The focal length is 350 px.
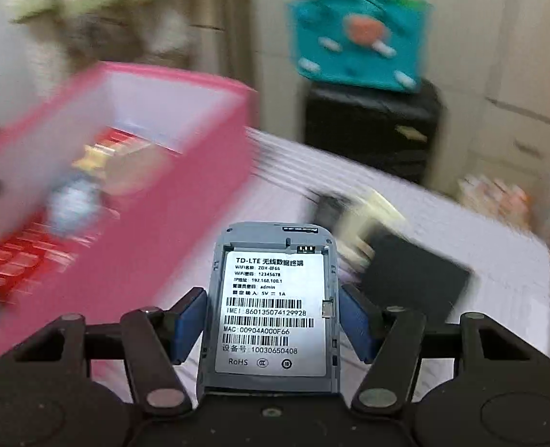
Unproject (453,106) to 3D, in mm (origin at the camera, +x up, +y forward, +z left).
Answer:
(337, 917, -522)

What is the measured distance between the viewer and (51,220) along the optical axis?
32.6cm

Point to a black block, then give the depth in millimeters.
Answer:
(412, 280), 253 millimeters

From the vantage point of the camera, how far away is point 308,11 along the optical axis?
27.98 inches

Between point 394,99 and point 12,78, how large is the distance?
5.008 ft

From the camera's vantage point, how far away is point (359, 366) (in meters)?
0.240

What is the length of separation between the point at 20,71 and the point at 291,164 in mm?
1511

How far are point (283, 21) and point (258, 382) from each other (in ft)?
3.387

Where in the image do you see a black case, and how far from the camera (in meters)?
(371, 131), 0.827 meters

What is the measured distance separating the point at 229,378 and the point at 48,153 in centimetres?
35.9

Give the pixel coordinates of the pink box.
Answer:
(160, 217)

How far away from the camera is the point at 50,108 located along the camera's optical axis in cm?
32.6

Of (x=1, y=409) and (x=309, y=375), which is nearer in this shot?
(x=1, y=409)

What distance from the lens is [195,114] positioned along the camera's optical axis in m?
0.362

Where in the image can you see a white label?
(272, 304)

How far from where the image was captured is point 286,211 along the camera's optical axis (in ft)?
1.182

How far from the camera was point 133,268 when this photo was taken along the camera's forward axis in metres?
0.246

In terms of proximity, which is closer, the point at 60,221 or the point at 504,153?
the point at 60,221

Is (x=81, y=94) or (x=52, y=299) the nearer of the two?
(x=52, y=299)

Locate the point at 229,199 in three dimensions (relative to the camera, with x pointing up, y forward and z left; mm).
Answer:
(23, 346, 44)

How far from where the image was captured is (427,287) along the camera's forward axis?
0.824 feet
